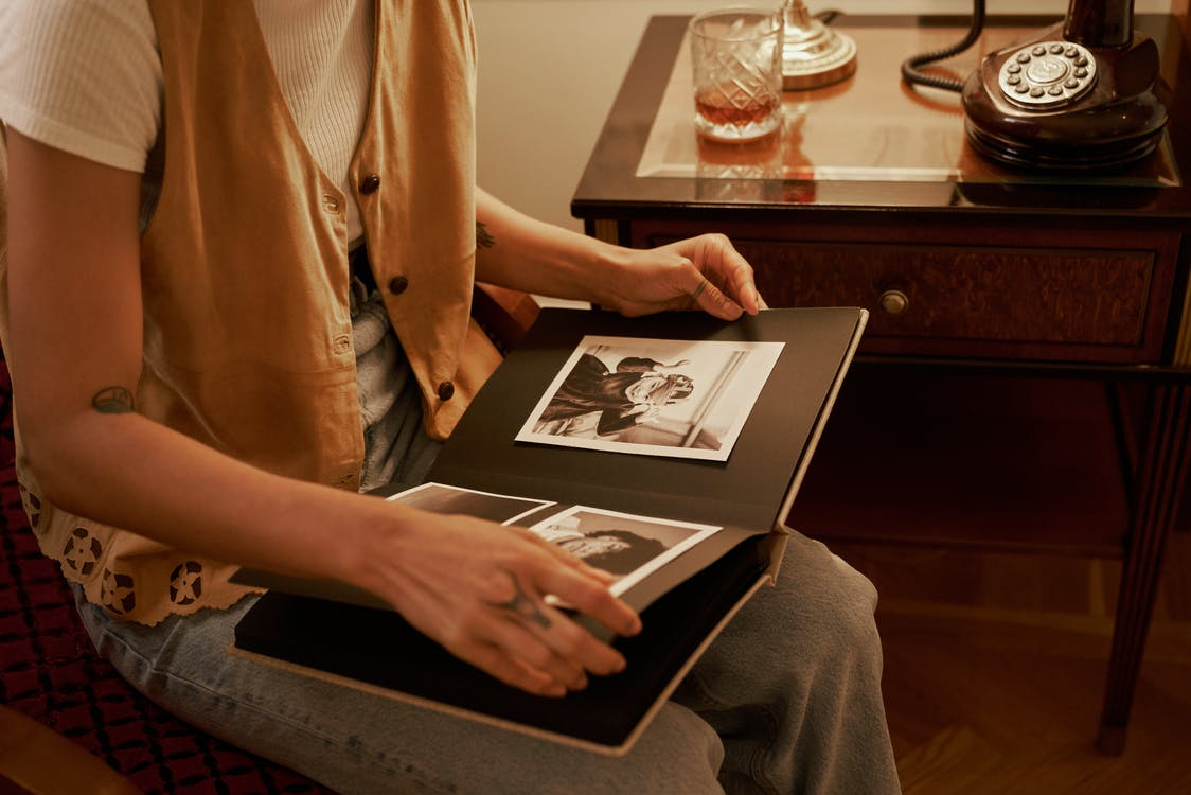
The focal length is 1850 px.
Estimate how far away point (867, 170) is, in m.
1.443
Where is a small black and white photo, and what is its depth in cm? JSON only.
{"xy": [653, 395], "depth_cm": 123.1}
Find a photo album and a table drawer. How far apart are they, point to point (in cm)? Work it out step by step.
Photo album: at (603, 494), depth ≈ 115.0 cm
Table drawer: at (978, 297), depth ≈ 142.0 cm
Difference across the image ≈ 32.0 cm
Depth difference = 142.0 − 115.0 = 27.0 cm
Total distance = √(difference across the image² + depth difference²) = √(32.0² + 27.0²) = 41.9 cm
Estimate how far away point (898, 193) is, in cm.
140.3
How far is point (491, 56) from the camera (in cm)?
187.8
